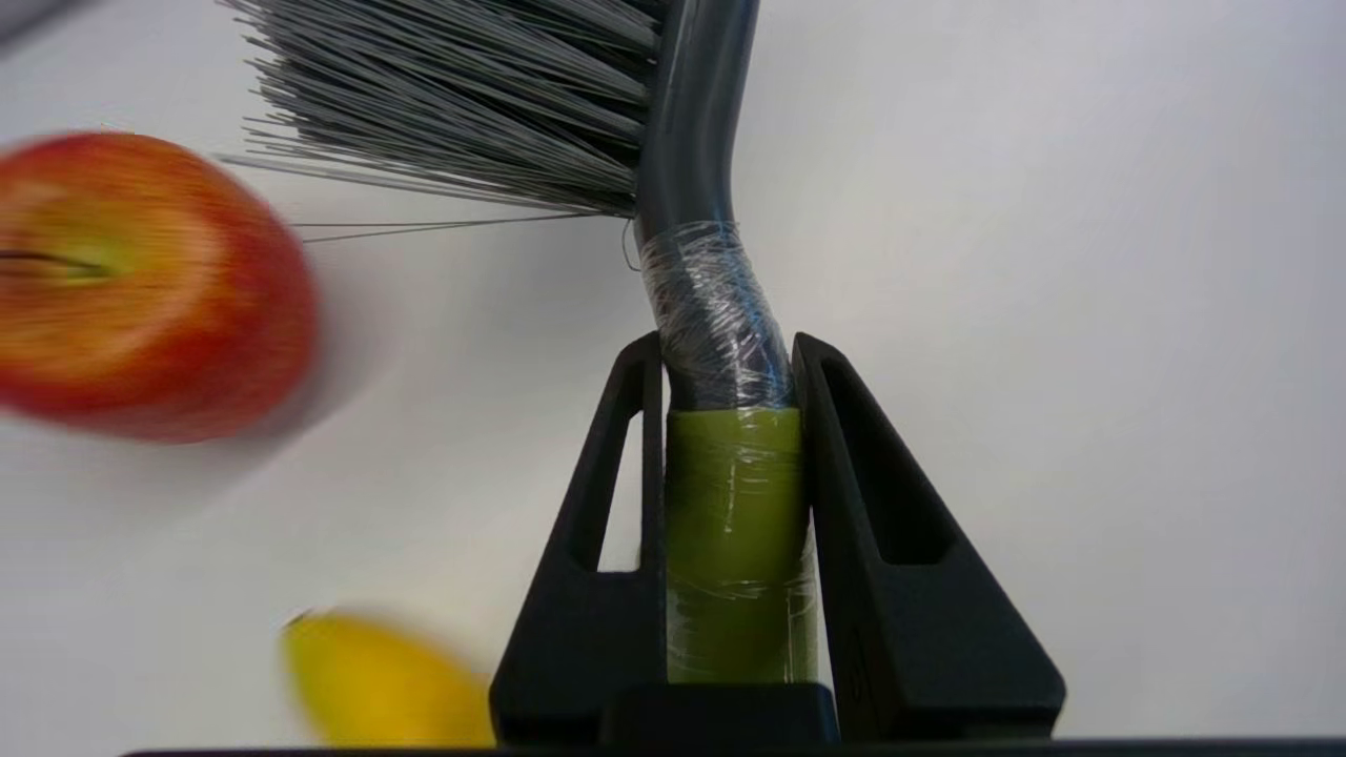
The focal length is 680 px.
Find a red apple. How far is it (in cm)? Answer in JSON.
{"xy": [137, 284], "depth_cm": 16.0}
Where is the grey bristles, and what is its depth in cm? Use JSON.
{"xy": [474, 106], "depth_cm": 12.5}
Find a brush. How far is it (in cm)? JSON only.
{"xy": [737, 536], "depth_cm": 10.4}
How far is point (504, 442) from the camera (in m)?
0.22
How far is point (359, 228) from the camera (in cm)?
23.9
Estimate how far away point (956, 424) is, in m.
0.23
